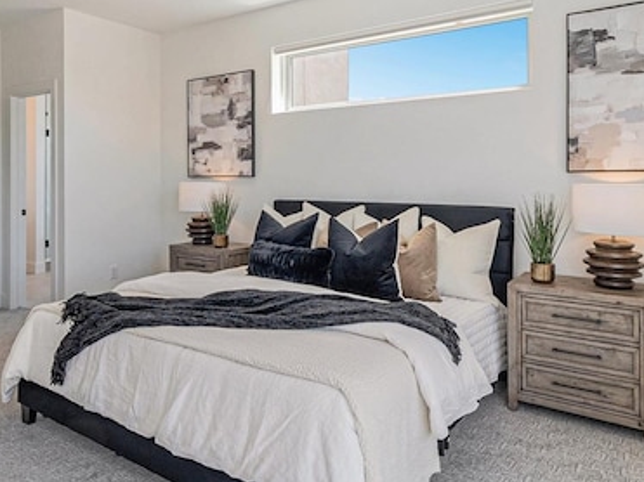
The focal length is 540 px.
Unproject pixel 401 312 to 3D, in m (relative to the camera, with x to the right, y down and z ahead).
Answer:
(0.36, 0.32, 2.49)

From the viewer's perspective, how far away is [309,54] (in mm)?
4430

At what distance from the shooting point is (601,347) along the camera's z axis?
2752 millimetres

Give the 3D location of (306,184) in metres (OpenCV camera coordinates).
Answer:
(-0.13, -0.48, 4.43)

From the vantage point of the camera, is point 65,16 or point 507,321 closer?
point 507,321

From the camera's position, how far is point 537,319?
2.92 meters

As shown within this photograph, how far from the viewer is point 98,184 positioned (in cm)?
493

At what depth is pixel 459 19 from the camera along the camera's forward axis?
3576 millimetres

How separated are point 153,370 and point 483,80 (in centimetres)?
274

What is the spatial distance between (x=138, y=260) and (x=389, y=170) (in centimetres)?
284

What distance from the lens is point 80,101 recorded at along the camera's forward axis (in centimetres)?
471

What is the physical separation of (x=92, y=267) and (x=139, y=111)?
158cm

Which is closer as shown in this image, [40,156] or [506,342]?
[506,342]

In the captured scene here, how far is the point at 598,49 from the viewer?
3016 millimetres

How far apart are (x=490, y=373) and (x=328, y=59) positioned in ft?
8.96

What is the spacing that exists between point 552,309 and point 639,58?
146 cm

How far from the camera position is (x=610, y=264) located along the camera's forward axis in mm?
2819

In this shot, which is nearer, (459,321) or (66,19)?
(459,321)

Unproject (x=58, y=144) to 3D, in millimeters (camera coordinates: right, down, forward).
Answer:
(-2311, -853, 4638)

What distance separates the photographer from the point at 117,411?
2328 mm

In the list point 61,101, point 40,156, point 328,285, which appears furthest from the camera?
point 40,156

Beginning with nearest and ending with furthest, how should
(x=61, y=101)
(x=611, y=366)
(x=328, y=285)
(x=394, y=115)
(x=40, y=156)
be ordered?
(x=611, y=366)
(x=328, y=285)
(x=394, y=115)
(x=61, y=101)
(x=40, y=156)

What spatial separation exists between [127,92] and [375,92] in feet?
8.42
